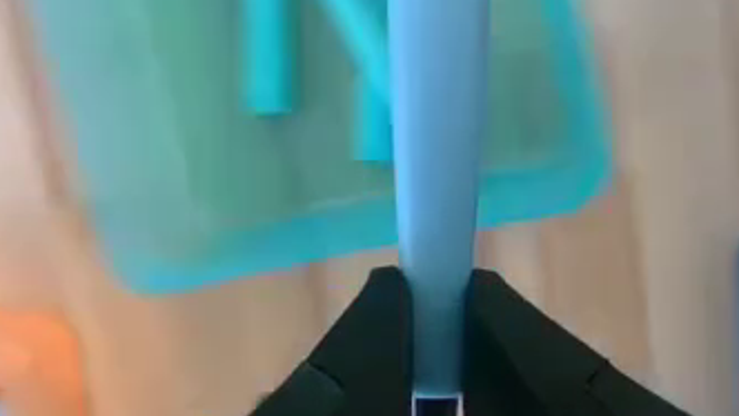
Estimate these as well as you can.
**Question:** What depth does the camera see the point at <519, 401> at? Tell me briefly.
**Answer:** Around 0.070 m.

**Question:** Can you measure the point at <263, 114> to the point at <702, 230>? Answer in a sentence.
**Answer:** It comes to 0.191 m.

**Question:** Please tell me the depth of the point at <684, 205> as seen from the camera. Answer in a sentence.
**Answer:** It's about 0.295 m away.

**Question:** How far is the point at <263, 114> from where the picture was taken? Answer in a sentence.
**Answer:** That's 0.314 m.

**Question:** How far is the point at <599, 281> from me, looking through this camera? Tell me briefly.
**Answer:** Looks like 0.308 m.

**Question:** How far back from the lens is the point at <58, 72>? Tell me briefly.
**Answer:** Maybe 0.326 m.

